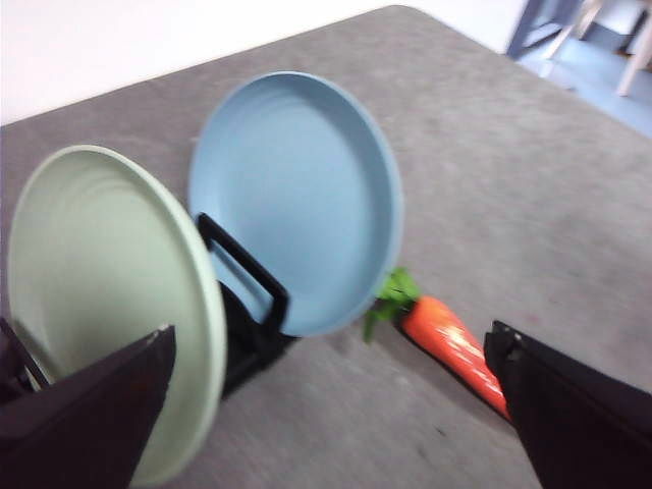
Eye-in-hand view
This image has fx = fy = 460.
[request] Fingertip proximity: the green plate located at (109, 264) or the carrot located at (433, 326)? Tell me briefly.
[reply] Should be the green plate.
[request] Is the fingertip distance to the pale blue plate located at (292, 172) shorter than 500 mm?
[reply] Yes
